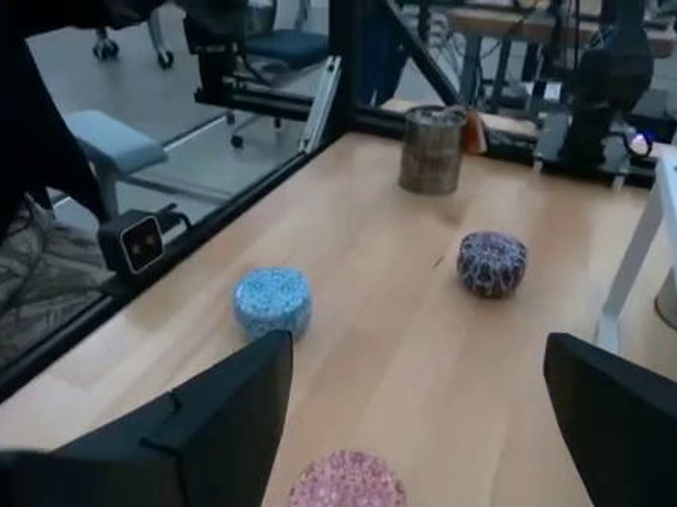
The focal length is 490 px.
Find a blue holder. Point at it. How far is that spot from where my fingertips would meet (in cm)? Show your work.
Where the fingertips would meet: at (427, 354), depth ≈ 10.9 cm
Blue holder: at (270, 295), depth ≈ 37.6 cm
Forward = object depth - fingertip depth = 37.6 - 10.9 = 26.7 cm
Right of the fingertips ≈ -9.4 cm
Down from the fingertips ≈ 0.0 cm
Straight-line distance = sqrt(forward^2 + right^2 + down^2) = sqrt(26.7^2 + (-9.4)^2 + 0.0^2) = 28.3 cm
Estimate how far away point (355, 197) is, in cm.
59.7
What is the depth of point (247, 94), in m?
0.83
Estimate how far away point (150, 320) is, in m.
0.41
